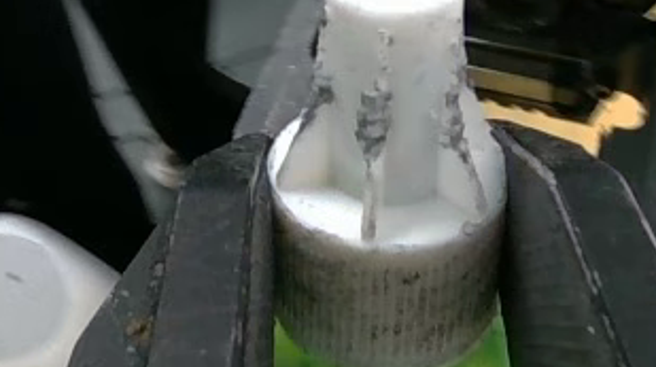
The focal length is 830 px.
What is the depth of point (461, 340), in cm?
8.7
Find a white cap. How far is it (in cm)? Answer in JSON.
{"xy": [387, 172], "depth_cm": 8.2}
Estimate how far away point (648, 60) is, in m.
0.145
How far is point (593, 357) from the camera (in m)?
0.064
